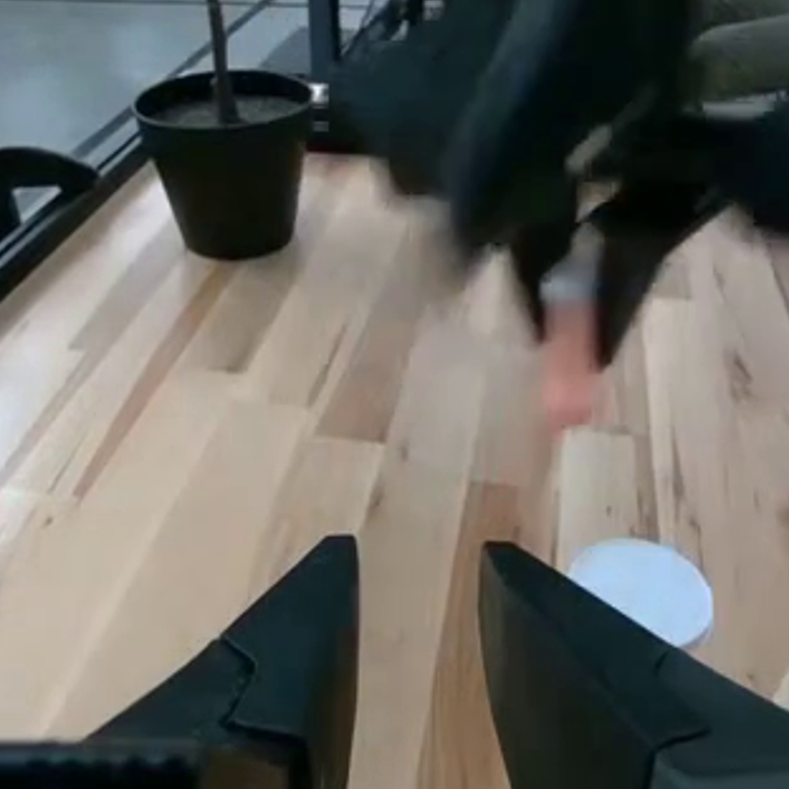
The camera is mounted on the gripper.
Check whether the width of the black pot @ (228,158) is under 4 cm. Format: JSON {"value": false}
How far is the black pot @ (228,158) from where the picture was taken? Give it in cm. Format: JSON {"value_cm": 51.4}
